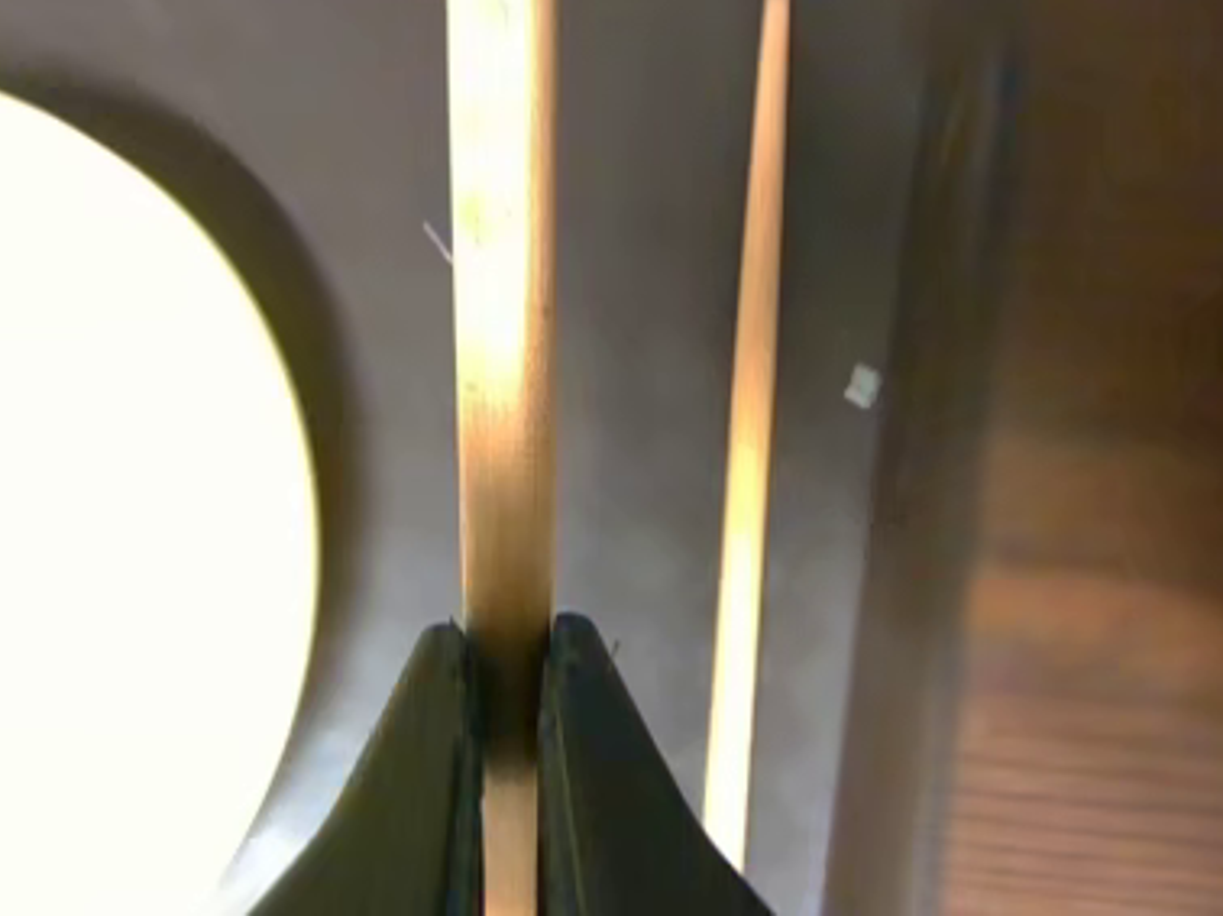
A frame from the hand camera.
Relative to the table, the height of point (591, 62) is 0.0 cm.
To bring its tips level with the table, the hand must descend 11.8 cm.
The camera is 21.7 cm above the table.
